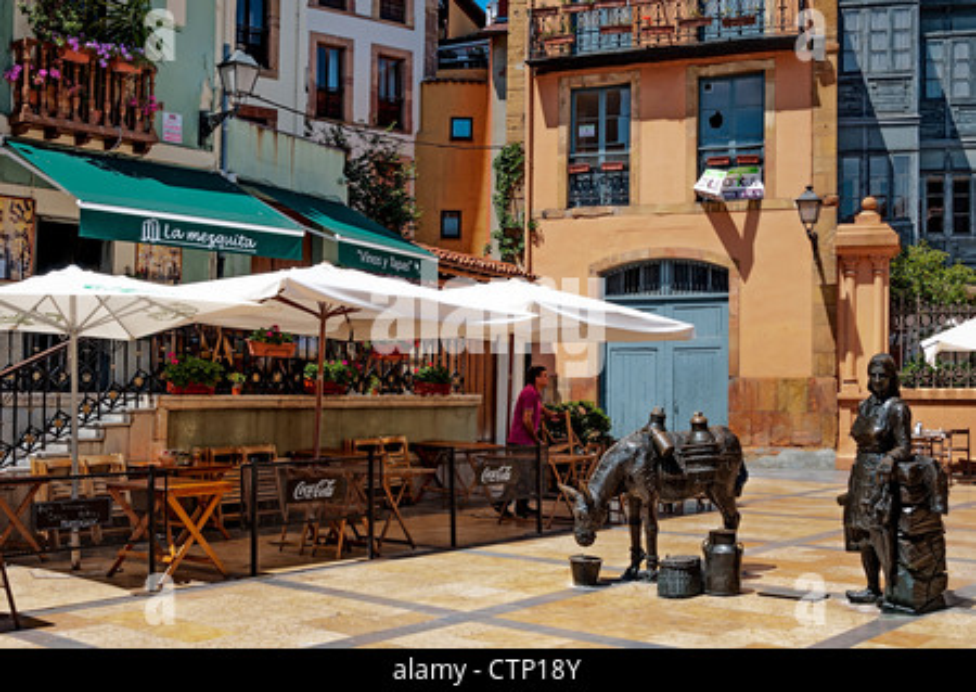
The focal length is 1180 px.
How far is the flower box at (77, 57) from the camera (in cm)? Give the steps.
Edge pixels: (61, 54), (90, 61)
Real span ~ 34.9 cm
Apparent span = sqrt((90 - 61)**2 + (61 - 54)**2) = 30 px
Distance from the camera = focal length * real span / apparent span = 1180 * 34.9 / 30 = 1372.7 cm
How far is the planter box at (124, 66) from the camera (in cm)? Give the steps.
Edge pixels: (110, 64), (141, 69)
Real span ~ 38.2 cm
Apparent span = sqrt((141 - 110)**2 + (69 - 64)**2) = 31 px
Distance from the camera = focal length * real span / apparent span = 1180 * 38.2 / 31 = 1454.1 cm
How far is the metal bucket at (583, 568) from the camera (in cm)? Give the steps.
Edge pixels: (569, 567), (601, 567)
Real span ~ 21.7 cm
Apparent span = 601 - 569 = 32 px
Distance from the camera = focal length * real span / apparent span = 1180 * 21.7 / 32 = 800.2 cm
